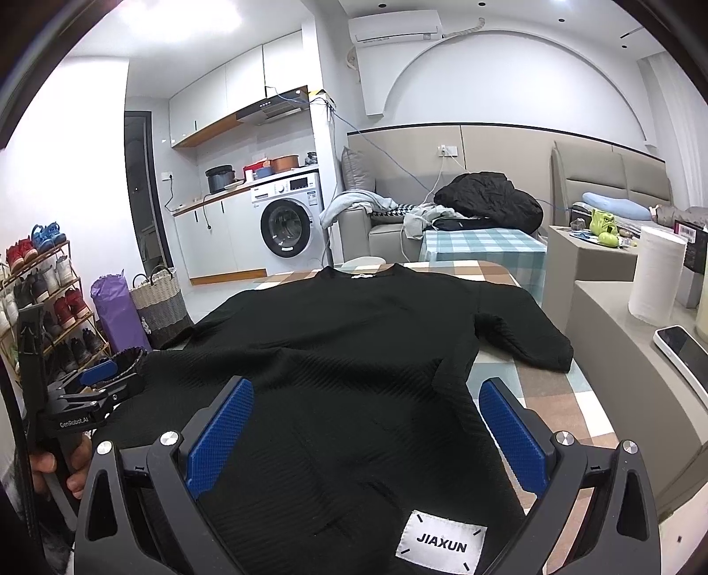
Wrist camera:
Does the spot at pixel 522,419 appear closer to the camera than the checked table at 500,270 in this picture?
yes
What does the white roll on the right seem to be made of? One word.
Paper
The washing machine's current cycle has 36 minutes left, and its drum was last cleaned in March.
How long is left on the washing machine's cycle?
36 minutes
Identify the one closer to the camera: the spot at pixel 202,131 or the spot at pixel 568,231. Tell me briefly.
The spot at pixel 568,231 is closer to the camera.
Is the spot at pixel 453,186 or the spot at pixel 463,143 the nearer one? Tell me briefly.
The spot at pixel 453,186 is closer.
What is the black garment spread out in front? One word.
Shirt
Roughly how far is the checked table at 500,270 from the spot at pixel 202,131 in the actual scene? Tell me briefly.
3.80 m
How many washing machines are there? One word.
One
